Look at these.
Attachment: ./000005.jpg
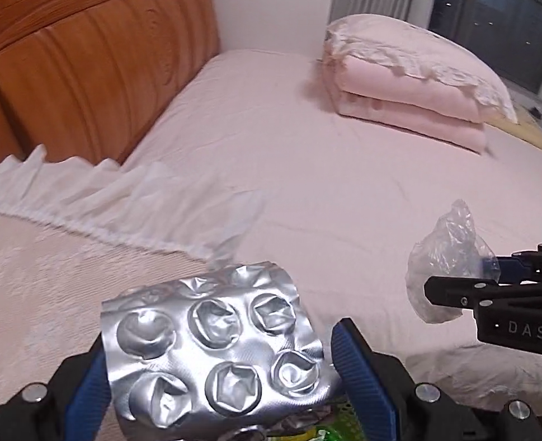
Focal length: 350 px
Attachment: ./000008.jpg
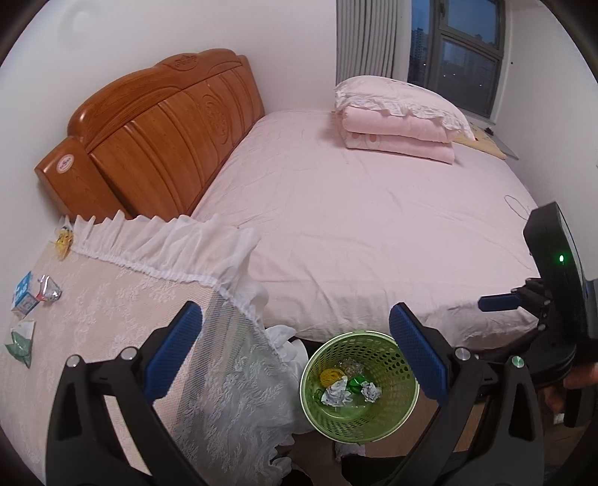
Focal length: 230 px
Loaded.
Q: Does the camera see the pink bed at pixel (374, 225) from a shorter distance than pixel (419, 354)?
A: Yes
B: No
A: B
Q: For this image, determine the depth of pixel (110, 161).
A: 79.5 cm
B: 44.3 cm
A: B
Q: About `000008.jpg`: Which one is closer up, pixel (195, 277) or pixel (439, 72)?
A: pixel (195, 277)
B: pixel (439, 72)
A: A
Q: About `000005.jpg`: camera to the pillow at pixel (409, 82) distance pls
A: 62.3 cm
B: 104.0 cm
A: B
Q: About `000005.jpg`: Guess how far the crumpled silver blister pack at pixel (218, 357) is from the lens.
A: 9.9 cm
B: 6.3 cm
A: A
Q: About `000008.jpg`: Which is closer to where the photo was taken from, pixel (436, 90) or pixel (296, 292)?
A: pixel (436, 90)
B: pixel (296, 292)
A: B
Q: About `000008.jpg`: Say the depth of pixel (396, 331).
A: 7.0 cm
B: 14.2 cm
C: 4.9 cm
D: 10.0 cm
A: D
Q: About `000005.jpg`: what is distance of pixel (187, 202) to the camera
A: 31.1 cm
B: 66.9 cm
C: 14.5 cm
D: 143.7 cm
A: A
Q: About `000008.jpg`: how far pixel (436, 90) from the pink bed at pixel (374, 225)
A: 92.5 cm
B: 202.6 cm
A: B
